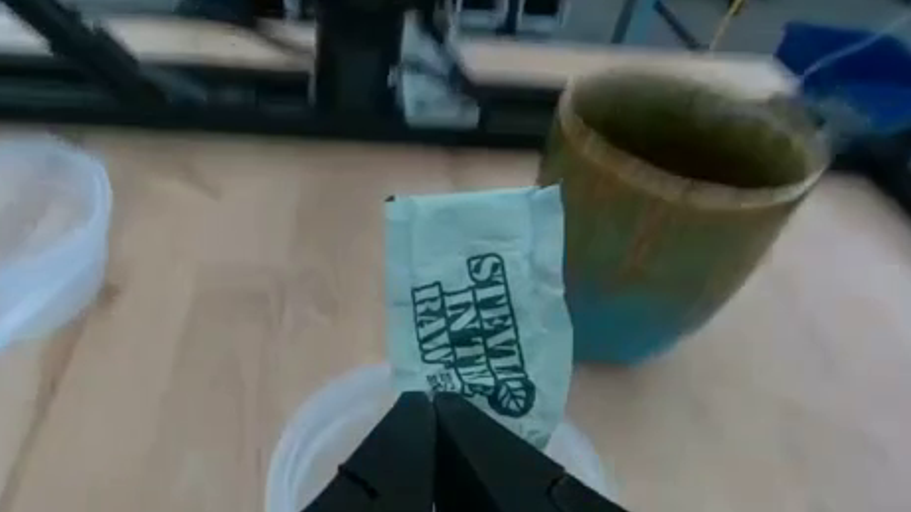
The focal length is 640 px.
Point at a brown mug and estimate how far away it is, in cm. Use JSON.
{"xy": [682, 208], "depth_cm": 21.8}
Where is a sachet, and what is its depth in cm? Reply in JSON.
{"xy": [475, 325], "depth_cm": 12.5}
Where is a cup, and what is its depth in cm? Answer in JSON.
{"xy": [325, 445], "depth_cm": 21.4}
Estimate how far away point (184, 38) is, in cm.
49.9
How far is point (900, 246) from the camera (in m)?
0.391
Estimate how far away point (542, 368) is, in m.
0.123
